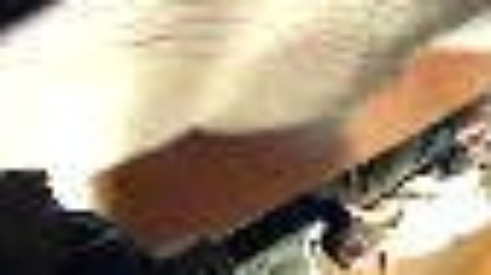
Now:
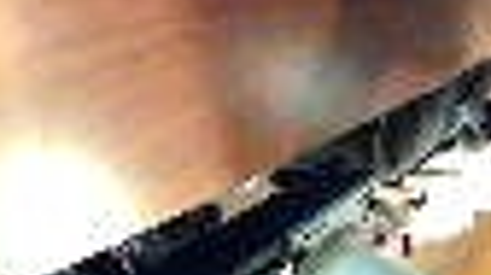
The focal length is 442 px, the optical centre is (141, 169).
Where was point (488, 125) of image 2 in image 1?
[464, 154]
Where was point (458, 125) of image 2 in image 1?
[433, 155]
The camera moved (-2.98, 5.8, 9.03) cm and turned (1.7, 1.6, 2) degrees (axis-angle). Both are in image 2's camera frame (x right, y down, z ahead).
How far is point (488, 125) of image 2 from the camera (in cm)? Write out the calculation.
Match in image 1: (464, 154)
Lens distortion: too large to triangulate
Depth ~ 75.0 cm
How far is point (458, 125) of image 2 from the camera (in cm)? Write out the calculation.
Match in image 1: (433, 155)
Lens distortion: too large to triangulate
Depth ~ 78.5 cm
